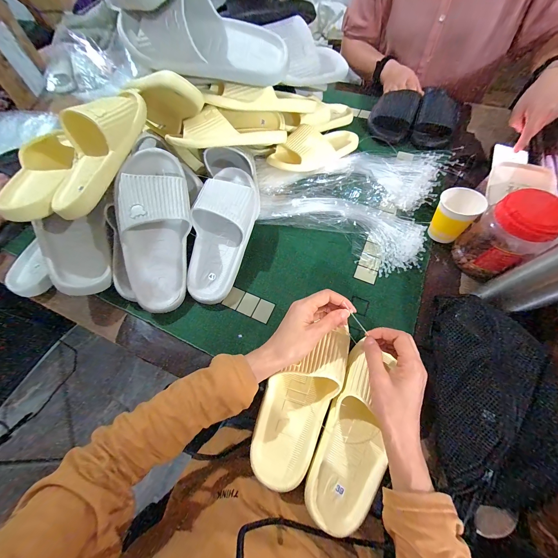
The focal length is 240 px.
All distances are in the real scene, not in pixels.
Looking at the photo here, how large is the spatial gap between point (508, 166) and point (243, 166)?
53.7 centimetres

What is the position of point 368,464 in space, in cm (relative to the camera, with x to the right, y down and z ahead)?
(11.8, 24.5, 31.4)

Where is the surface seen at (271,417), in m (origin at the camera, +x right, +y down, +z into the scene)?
(-0.011, 0.196, 0.339)

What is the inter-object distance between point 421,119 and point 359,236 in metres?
0.401

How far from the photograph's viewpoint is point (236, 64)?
16.18 inches

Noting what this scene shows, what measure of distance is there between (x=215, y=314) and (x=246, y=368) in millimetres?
154

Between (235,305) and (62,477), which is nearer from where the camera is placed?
(62,477)

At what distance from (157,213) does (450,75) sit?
855 millimetres

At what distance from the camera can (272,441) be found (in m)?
0.327

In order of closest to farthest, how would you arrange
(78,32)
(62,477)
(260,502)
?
(62,477) < (260,502) < (78,32)

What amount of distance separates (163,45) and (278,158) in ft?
0.875

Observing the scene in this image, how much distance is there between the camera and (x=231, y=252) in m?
0.438

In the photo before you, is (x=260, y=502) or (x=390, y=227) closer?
(x=260, y=502)

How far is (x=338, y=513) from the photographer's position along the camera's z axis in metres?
0.293

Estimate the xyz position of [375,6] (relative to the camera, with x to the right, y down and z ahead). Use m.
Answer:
(0.265, -0.750, 0.656)

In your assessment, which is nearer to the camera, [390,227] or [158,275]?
[158,275]

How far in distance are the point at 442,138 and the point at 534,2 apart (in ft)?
1.076

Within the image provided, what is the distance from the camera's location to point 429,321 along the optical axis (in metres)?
0.410

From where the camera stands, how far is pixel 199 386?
29.2cm

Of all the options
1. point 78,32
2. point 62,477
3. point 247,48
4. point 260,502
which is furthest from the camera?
point 78,32

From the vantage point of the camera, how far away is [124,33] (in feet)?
1.310

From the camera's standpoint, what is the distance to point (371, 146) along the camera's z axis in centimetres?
60.5

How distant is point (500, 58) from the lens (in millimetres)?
622
